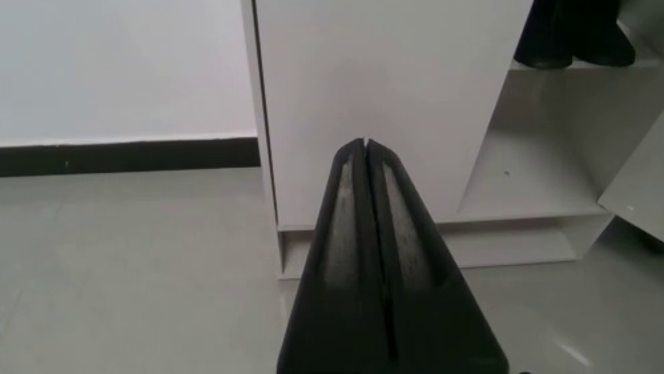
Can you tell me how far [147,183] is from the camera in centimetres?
83.4

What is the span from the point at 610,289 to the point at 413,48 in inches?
23.20

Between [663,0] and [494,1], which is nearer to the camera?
[494,1]

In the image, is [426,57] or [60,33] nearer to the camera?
[426,57]

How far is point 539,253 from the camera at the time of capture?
74.7cm

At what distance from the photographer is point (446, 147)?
50.7cm

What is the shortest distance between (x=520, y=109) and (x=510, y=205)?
229 millimetres

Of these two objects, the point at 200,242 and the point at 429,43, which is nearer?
the point at 429,43

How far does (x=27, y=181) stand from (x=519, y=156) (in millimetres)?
900

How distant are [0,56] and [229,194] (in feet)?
1.372

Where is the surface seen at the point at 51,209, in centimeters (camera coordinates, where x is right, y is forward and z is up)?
(-51.0, 78.7, -4.1)

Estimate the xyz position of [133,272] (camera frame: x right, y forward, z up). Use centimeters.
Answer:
(-32.4, 71.3, -13.8)

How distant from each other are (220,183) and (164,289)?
0.748 ft

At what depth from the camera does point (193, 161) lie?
838 millimetres

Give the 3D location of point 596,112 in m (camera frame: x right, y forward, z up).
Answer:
(0.404, 0.662, 0.114)

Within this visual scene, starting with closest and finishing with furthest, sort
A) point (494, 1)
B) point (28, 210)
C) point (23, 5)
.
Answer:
point (494, 1), point (23, 5), point (28, 210)

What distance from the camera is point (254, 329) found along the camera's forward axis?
66.0cm

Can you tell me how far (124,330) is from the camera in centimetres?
65.1

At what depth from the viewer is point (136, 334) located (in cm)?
64.7

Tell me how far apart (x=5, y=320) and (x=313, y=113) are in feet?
1.915

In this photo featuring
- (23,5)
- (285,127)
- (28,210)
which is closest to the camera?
(285,127)

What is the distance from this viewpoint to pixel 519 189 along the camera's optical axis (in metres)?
0.670

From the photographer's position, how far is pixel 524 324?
2.255 ft
